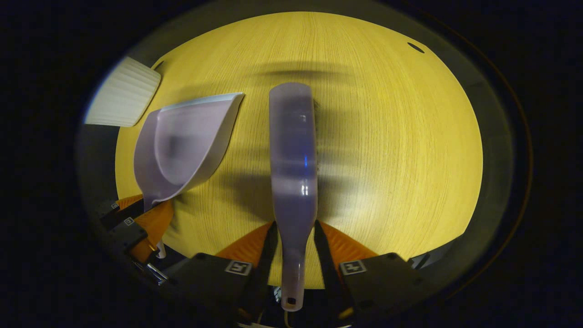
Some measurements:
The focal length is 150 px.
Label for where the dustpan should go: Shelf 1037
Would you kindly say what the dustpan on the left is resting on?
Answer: The dustpan is on the wooden table.
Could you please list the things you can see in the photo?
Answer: I can see a wooden table, a purplish dustpan, a purplish handled tool that looks like a brush, a whitish ribbed container and black and orange gripper fingers.
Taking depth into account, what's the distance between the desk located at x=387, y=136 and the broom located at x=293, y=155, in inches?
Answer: 3.8 inches
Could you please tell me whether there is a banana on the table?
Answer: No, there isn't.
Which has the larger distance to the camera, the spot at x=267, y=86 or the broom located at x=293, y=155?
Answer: the spot at x=267, y=86
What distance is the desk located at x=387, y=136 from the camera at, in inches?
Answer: 4.7 inches
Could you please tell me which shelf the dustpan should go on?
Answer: Shelf 1037
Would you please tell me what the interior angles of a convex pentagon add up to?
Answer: The interior angles of a convex pentagon add up to 540 degrees.
